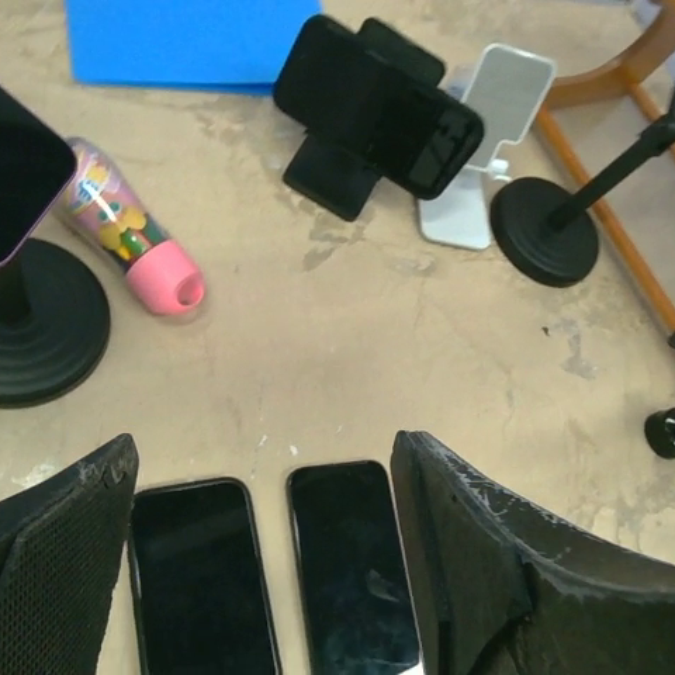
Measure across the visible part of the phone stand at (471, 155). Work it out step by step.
Real span ≈ 15.5 cm
Endpoints: (439, 242), (513, 48)
Apparent span = √((513 − 439)² + (242 − 48)²) = 208 px
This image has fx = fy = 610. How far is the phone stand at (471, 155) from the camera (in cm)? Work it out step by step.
Distance = focal length × real span ÷ apparent span = 610 × 15.5 ÷ 208 = 45.5 cm
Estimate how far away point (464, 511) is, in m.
0.100
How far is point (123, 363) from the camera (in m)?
0.387
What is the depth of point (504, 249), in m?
0.535
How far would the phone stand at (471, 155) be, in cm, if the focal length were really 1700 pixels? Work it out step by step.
Distance = focal length × real span ÷ apparent span = 1700 × 15.5 ÷ 208 = 126.7 cm
